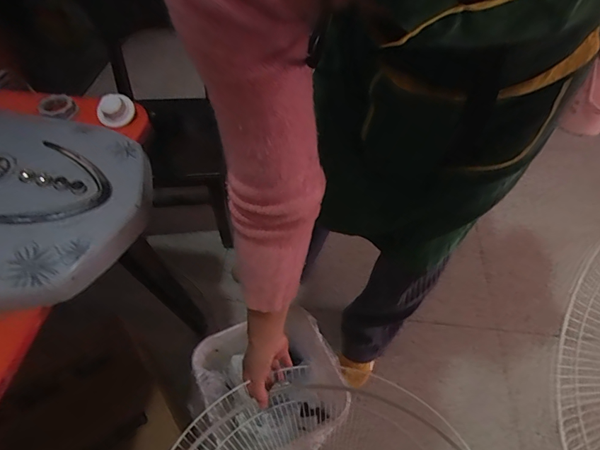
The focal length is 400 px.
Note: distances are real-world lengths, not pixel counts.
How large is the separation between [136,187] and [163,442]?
46.5 centimetres

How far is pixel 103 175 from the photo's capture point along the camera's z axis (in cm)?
44.1

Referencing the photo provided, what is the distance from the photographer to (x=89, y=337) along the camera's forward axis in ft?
2.483

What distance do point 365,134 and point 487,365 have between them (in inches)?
28.85

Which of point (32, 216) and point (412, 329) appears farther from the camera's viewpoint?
point (412, 329)

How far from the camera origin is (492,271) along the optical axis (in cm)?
115.7

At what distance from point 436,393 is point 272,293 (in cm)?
68.9

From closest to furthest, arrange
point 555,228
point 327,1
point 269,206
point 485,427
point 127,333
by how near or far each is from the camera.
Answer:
point 327,1
point 269,206
point 127,333
point 485,427
point 555,228

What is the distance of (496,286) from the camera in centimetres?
112.7

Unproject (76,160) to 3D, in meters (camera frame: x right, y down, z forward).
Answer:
(-0.247, -0.072, 0.443)

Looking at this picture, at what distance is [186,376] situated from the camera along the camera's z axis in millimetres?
925

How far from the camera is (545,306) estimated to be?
106.2 centimetres

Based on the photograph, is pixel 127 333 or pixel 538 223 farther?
pixel 538 223

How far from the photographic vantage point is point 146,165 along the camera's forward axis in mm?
467

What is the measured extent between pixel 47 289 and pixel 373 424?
789mm

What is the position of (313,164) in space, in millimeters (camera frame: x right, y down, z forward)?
(13, -57, 376)

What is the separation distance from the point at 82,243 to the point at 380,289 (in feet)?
1.805

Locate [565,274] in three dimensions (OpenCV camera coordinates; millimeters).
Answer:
(738, 139, 1110)

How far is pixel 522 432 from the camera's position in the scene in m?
0.901

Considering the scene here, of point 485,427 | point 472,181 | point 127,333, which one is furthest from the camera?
point 485,427

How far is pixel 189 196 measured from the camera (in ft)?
3.222

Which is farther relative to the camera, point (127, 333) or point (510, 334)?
point (510, 334)

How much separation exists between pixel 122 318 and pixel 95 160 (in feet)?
1.553
